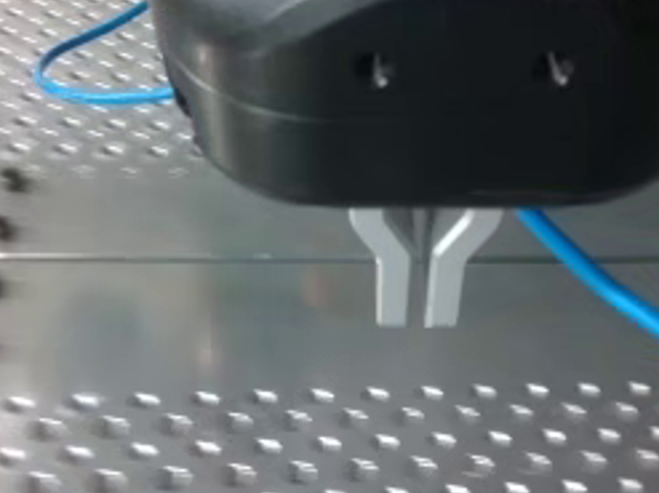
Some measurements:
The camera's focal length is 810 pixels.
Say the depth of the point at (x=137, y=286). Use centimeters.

About 31.5cm.

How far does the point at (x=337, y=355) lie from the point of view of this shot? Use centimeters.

About 29.8cm.

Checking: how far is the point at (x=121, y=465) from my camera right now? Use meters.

About 0.259m.

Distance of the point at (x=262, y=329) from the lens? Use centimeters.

About 30.5cm.

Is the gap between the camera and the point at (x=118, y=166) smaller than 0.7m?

Yep.

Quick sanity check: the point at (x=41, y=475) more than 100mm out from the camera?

Yep.

